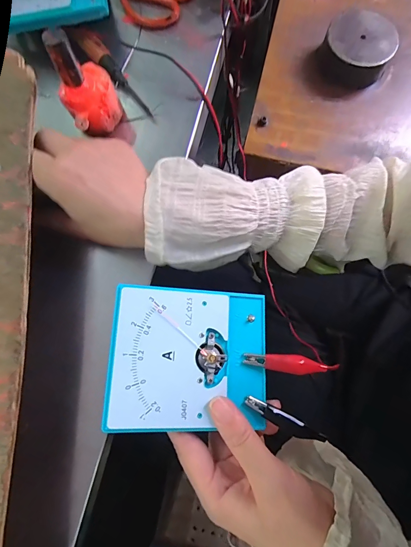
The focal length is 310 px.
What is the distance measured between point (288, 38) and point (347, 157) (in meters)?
0.199

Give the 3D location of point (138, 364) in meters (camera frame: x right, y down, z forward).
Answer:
(-0.045, 0.062, 0.212)

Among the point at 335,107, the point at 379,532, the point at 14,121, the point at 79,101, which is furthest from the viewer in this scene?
the point at 335,107

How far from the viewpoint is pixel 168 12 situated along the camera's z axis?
33.0 centimetres

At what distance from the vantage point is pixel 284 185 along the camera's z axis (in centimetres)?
27.0

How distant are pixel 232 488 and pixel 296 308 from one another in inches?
11.14

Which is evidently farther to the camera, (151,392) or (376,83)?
(376,83)

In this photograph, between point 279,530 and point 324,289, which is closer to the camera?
point 279,530

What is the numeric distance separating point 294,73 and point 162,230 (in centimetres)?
36.1

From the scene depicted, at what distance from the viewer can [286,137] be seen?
422 millimetres

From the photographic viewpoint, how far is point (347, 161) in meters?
0.412

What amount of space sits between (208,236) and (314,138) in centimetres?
26.9

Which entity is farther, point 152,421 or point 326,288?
point 326,288

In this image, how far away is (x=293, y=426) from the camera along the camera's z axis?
22.0 cm

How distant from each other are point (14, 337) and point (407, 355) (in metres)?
0.380

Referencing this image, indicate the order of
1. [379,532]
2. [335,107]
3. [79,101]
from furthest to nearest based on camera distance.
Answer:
[335,107] > [79,101] > [379,532]

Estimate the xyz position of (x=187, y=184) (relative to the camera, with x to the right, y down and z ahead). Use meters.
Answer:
(-0.015, -0.072, 0.250)

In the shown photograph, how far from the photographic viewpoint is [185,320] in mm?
227

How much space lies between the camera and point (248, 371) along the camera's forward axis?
23.0 cm

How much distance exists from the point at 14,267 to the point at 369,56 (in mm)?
480

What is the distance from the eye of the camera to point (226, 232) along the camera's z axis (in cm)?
24.9

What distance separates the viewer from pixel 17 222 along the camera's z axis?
8.94 inches

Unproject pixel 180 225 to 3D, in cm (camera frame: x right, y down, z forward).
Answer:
(-2.0, -3.7, 24.2)
